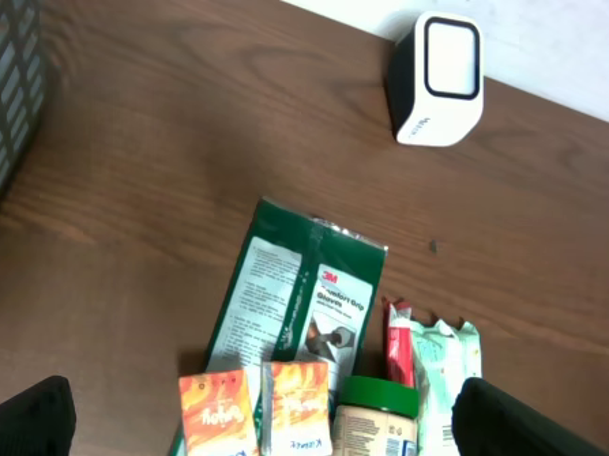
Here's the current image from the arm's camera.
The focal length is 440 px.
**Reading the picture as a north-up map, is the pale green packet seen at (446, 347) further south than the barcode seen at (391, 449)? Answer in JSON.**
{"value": "no"}

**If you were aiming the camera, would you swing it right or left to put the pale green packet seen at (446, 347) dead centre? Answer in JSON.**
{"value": "right"}

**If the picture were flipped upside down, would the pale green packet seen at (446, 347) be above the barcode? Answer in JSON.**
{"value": "no"}

